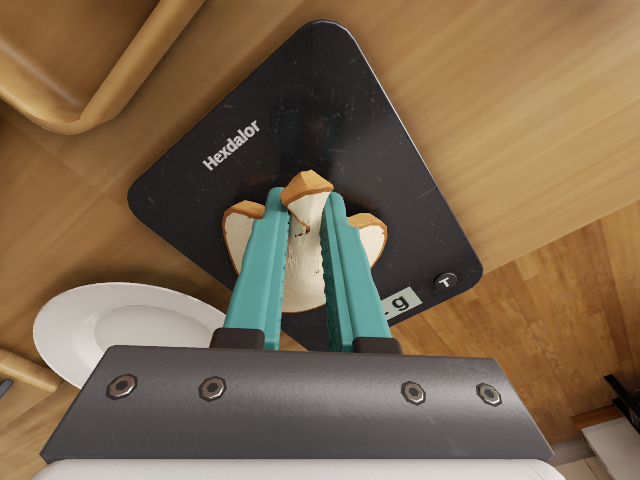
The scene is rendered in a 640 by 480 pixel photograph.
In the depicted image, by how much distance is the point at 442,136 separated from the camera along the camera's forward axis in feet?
0.635

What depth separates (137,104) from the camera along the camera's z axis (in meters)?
0.176

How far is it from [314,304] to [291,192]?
11.9 cm

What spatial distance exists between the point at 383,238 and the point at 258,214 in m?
0.084

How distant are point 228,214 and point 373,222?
0.281ft

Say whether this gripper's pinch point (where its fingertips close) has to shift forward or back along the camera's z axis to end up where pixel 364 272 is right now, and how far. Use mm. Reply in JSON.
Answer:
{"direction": "back", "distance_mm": 62}

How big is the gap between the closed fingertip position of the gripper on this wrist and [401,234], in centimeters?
8.2

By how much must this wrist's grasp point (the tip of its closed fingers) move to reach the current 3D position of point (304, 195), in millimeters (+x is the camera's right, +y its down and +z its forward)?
(2, 1, -37)

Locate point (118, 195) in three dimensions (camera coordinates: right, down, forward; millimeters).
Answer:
(-138, -30, 209)

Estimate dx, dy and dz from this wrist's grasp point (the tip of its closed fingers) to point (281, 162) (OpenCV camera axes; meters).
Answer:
(-0.015, -0.026, 0.014)

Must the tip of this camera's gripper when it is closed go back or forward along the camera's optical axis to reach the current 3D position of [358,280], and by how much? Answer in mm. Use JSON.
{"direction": "back", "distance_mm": 66}

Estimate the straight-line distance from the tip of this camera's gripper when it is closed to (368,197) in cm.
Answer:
5.0

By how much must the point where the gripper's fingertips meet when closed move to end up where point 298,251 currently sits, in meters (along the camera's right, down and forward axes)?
(-0.002, 0.026, -0.016)

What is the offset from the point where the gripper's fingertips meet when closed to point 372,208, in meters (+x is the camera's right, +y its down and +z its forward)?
(0.043, -0.001, 0.034)

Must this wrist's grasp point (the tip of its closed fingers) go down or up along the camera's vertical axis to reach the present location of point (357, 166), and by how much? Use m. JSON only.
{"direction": "up", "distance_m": 0.025}

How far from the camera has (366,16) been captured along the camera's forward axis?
0.514 feet

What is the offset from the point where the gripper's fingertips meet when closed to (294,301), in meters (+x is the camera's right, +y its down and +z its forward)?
(-0.009, 0.062, 0.040)

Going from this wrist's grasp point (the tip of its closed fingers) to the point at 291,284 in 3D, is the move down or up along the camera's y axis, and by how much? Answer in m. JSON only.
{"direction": "down", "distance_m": 0.044}

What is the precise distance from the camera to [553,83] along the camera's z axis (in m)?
0.178

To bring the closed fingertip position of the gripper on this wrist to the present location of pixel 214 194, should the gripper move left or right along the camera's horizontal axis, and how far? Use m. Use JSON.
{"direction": "left", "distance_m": 0.058}
